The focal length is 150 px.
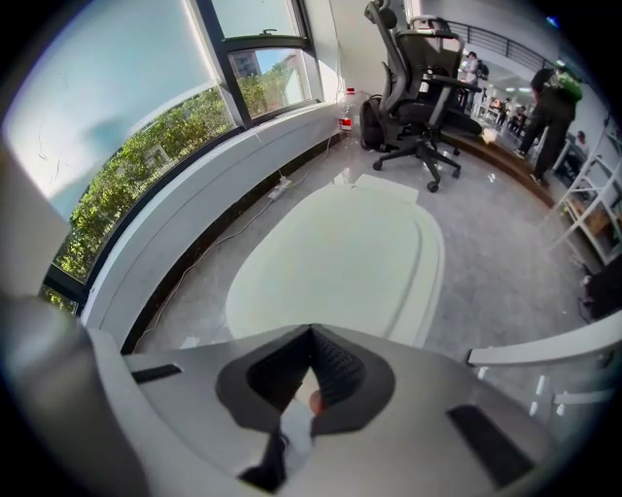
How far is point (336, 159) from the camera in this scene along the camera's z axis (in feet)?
3.439

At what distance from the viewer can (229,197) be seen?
767 mm

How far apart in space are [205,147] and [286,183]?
1.971 ft

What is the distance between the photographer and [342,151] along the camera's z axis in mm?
1115

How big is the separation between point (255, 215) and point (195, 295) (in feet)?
1.833

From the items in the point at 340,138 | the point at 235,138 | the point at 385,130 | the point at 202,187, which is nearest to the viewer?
the point at 202,187

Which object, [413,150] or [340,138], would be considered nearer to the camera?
[413,150]

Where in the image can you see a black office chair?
[417, 78]

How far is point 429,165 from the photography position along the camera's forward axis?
684mm

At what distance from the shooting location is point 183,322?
558 mm

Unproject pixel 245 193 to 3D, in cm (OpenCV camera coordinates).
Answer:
(-41.8, -35.3, 83.4)

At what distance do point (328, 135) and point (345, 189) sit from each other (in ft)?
4.308

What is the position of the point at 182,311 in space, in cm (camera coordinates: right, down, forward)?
(-69.3, 32.5, 59.5)

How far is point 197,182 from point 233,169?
20.8 centimetres

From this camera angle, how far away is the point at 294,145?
91.7 centimetres

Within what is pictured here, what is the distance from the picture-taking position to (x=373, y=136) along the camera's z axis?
0.960 metres

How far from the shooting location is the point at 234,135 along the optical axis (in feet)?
2.622

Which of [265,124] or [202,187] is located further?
[265,124]
